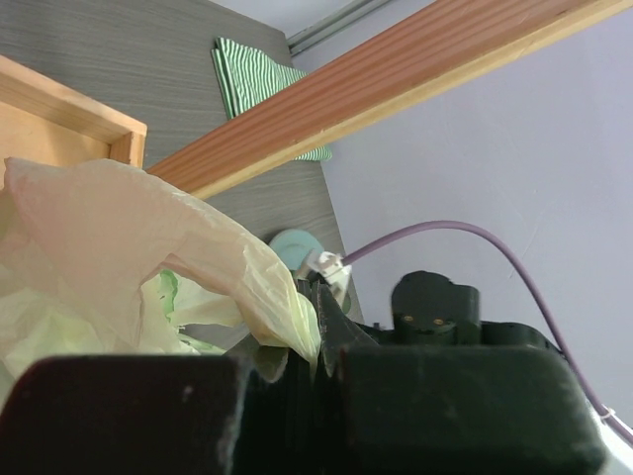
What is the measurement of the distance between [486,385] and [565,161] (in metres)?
0.759

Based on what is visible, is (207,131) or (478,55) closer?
(478,55)

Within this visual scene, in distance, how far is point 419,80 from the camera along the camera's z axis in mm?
205

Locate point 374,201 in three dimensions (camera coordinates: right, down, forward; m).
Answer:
(0.123, -0.083, 0.842)

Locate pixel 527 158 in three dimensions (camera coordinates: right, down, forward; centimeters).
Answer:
(37.3, -14.3, 68.4)

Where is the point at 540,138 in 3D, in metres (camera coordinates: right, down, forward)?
(0.387, -0.176, 0.668)

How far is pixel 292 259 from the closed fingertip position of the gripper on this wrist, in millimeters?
530

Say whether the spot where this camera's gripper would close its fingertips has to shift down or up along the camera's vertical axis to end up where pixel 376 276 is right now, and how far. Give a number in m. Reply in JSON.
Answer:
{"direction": "down", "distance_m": 0.064}

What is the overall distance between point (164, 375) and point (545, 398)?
3.2cm

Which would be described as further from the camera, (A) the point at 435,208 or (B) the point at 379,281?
(B) the point at 379,281

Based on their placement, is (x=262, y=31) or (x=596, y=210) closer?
(x=596, y=210)

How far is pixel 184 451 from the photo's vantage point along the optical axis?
2.9 centimetres

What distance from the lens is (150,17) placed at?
0.532 meters

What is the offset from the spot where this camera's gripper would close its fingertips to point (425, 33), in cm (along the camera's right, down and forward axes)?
(6.2, -12.9, 5.8)

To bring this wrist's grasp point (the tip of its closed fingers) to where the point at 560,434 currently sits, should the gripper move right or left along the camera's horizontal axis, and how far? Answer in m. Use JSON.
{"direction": "right", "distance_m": 0.022}

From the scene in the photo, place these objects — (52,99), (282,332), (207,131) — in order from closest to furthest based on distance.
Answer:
(282,332) → (52,99) → (207,131)

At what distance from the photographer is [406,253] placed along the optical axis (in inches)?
32.41

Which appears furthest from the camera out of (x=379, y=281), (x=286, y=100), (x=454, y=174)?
(x=379, y=281)

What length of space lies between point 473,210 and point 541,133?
174 mm

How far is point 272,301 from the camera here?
10.7 centimetres

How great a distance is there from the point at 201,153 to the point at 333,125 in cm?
12.2

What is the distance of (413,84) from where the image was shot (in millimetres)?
206

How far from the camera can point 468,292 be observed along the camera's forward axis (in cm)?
29.5

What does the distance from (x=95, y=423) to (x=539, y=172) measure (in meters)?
0.777

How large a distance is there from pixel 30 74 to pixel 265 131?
0.247 metres

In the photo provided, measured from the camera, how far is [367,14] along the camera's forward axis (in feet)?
2.545

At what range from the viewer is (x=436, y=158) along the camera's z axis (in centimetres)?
76.2
